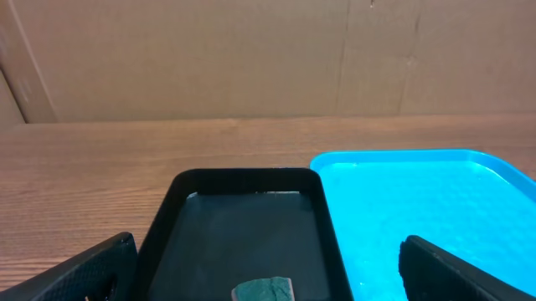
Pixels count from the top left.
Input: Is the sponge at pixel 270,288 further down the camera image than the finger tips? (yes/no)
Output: yes
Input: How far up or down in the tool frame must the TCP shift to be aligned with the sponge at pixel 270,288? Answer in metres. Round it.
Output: 0.13 metres down
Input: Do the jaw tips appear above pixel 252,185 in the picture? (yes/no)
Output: no
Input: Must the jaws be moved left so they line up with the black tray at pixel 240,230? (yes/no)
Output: yes
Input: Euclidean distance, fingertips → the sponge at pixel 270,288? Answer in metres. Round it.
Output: approximately 0.16 metres
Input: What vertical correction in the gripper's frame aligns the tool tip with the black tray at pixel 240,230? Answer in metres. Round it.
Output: 0.15 metres down
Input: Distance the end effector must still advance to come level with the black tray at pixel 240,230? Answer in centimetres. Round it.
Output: approximately 17 centimetres
